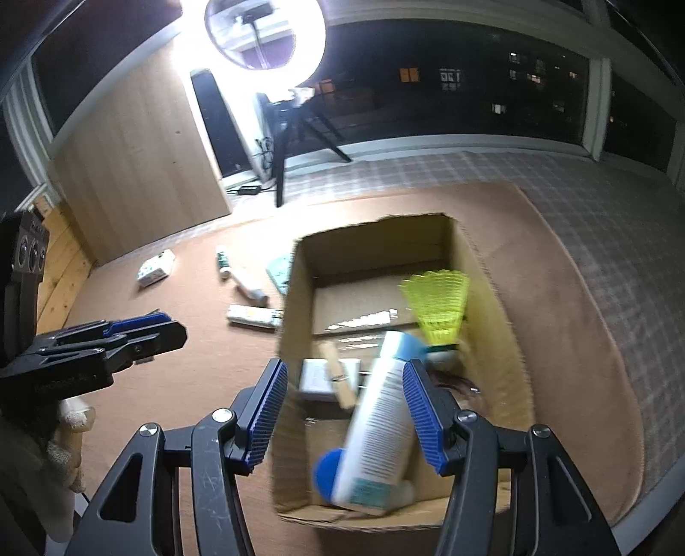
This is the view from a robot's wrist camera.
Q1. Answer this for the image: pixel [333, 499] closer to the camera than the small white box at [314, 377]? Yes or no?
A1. yes

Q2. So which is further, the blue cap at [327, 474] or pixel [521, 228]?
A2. pixel [521, 228]

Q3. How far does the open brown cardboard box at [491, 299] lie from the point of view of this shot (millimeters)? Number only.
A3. 185

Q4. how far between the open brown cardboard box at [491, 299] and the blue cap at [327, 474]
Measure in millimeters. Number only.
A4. 182

